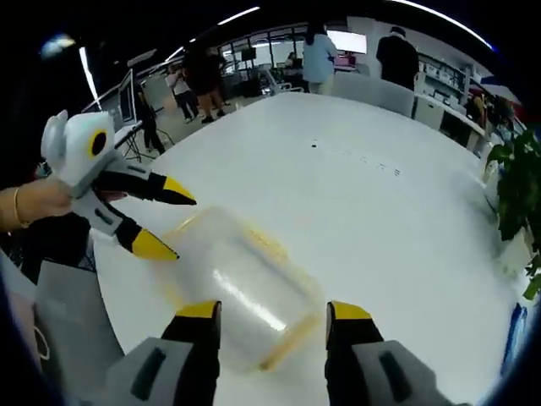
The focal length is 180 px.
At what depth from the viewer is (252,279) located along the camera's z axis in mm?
221

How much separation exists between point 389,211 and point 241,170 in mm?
307

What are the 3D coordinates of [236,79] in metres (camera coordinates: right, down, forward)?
(-0.844, -3.230, 3.275)

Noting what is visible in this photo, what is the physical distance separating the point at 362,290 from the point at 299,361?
0.374 ft

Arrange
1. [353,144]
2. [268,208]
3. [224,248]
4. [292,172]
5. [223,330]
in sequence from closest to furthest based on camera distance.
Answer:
1. [223,330]
2. [224,248]
3. [268,208]
4. [292,172]
5. [353,144]

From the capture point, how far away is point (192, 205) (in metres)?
0.33

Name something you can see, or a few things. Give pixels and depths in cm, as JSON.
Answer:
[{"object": "container", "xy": [237, 288], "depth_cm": 21.5}]

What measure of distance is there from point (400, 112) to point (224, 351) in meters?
1.04

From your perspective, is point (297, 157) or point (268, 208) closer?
point (268, 208)

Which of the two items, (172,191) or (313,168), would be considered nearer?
(172,191)

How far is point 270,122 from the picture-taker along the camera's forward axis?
552 millimetres

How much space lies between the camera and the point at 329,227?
0.839ft

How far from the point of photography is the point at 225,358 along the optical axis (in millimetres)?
156

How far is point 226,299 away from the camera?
20.6cm

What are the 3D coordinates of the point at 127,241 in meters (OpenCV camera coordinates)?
(-0.136, 0.024, 0.126)

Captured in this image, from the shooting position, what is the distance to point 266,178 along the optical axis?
1.143ft

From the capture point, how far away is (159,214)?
330 millimetres

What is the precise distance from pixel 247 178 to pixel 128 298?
332 mm
